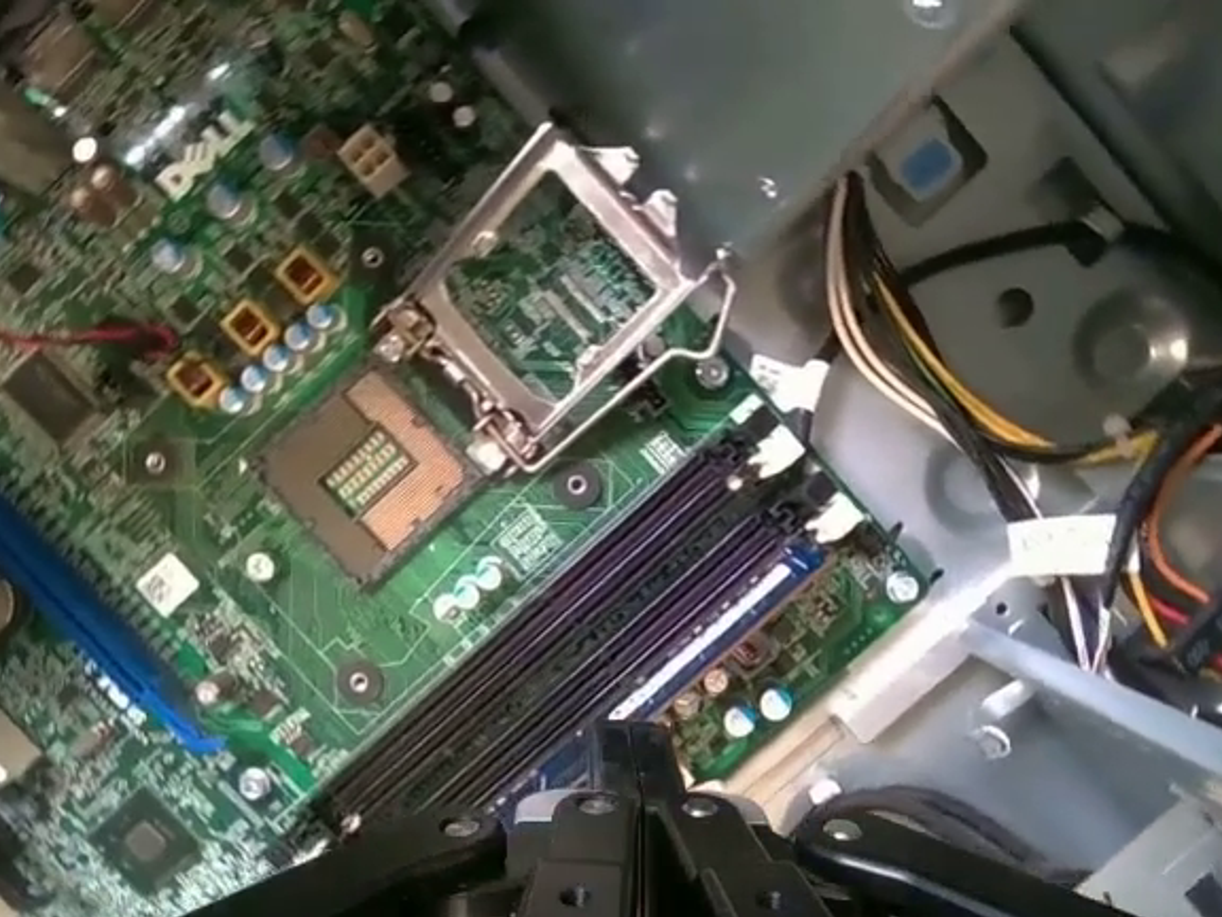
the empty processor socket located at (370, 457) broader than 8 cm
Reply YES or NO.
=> NO.
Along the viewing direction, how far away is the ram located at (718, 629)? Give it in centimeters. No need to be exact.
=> It's 19 cm away.
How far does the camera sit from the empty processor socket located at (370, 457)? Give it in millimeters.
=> The empty processor socket located at (370, 457) sits about 208 mm away.
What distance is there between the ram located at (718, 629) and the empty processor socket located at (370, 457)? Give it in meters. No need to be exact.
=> 0.09 m or so.
